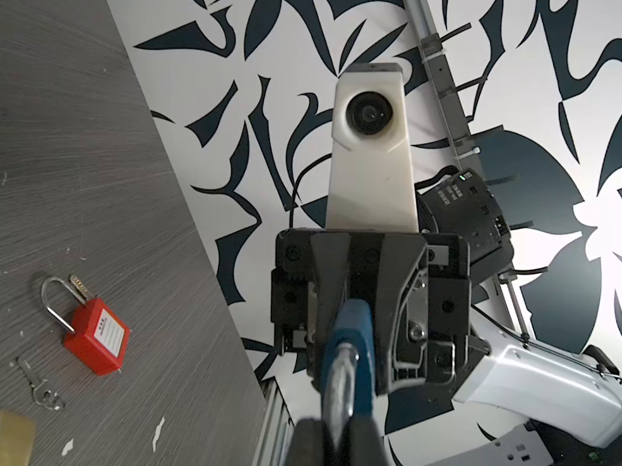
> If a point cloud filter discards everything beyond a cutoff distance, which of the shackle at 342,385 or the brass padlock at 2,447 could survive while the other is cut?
the shackle
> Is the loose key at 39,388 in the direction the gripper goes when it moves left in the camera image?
yes
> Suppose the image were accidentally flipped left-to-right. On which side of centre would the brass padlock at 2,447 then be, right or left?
right
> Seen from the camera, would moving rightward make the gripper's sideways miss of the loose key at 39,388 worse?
yes
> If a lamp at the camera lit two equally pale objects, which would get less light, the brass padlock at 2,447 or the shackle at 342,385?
the brass padlock
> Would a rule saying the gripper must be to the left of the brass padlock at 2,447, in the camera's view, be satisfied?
no
